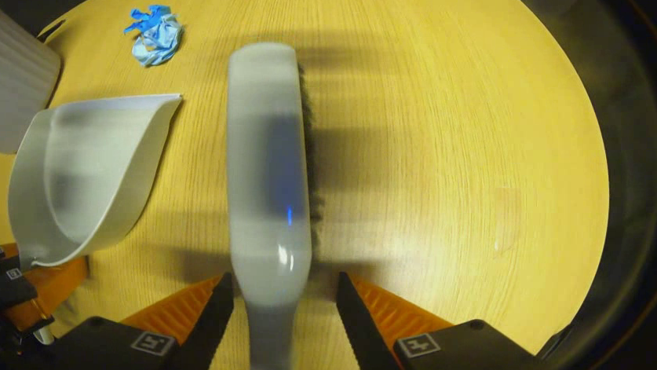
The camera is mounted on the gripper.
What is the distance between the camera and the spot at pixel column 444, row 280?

15.4 centimetres.

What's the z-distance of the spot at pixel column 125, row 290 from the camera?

14.4 centimetres.

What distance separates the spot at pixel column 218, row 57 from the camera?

17.6 centimetres.

